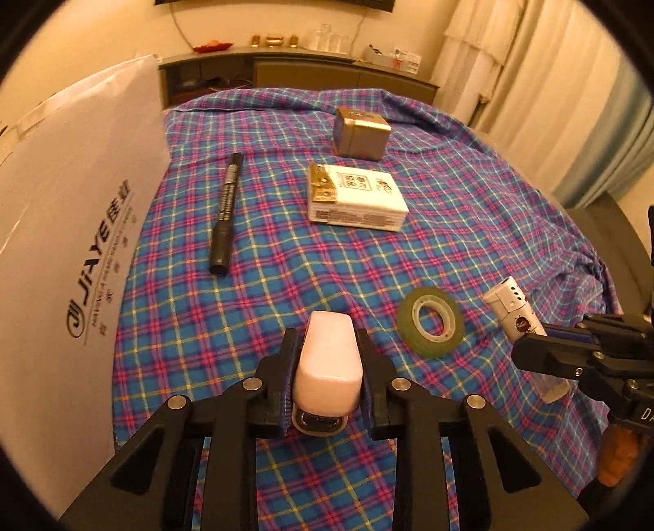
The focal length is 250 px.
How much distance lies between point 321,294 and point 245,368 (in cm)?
6.3

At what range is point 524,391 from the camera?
132 millimetres

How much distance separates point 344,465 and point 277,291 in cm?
10.8

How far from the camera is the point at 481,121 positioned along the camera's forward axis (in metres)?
1.35

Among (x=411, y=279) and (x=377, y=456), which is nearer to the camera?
(x=377, y=456)

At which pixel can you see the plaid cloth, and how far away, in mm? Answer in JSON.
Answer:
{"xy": [285, 266], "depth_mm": 163}

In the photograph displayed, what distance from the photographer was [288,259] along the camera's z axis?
0.546 ft

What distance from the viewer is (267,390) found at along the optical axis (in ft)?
0.25

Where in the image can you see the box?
[61, 244]

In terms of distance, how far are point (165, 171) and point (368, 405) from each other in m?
0.25

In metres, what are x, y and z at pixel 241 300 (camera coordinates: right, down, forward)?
(-0.049, 0.018, 0.144)

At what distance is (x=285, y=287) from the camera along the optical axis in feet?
0.51

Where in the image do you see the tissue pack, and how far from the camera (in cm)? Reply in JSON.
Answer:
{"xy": [355, 196], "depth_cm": 17.7}

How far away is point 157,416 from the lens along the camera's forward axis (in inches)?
2.16

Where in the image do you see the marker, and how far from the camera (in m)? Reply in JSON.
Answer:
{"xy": [225, 213], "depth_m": 0.166}

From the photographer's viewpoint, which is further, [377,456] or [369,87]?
[369,87]

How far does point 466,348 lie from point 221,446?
15.9cm

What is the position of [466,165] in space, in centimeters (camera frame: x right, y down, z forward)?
(19.4, -14.4, 28.2)

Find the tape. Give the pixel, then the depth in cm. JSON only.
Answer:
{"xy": [431, 326], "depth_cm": 15.3}

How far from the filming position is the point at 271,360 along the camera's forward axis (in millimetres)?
93

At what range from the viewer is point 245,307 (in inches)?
5.60

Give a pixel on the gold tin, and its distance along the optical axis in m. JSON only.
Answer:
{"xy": [360, 130], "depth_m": 0.228}

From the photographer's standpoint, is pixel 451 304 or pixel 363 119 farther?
pixel 363 119
